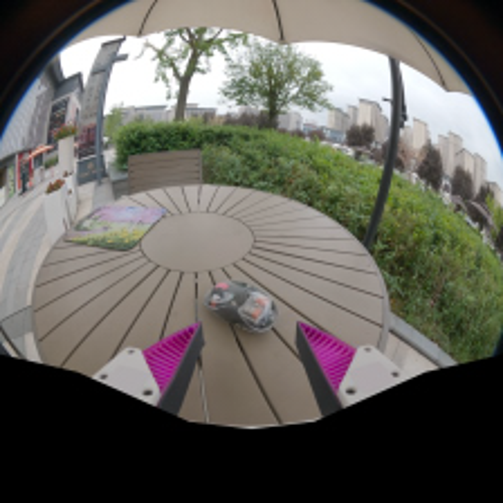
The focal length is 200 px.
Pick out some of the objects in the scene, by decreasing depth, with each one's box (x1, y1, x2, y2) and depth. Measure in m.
- green tree: [103, 103, 124, 144]; 3.252 m
- brown wooden chair: [128, 150, 202, 195]; 1.030 m
- colorful floral placemat: [65, 207, 166, 252]; 0.405 m

